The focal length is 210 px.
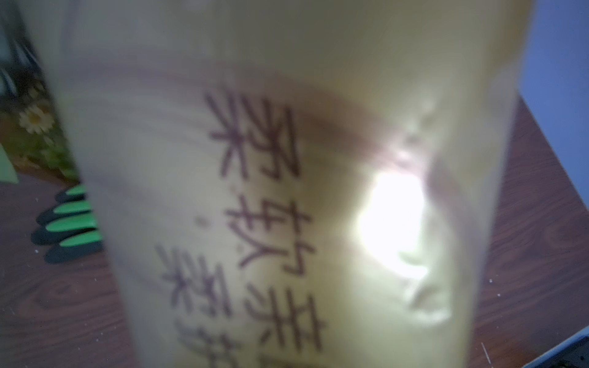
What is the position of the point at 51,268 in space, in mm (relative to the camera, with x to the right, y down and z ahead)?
(-320, 88, 270)

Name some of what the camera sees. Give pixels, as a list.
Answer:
- blurred gold pack (286,191)

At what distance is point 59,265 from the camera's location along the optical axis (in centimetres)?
27.3

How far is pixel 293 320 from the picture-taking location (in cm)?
13.6

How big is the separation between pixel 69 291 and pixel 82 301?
2.2cm

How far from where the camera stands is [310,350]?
0.221 feet

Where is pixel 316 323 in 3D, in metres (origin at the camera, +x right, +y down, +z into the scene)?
(0.015, 0.079, 0.139)

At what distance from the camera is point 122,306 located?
272 millimetres

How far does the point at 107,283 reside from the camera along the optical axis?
0.275 m

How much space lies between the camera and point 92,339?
0.853ft

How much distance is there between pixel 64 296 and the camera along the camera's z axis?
26.5 cm

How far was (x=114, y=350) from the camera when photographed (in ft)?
0.857
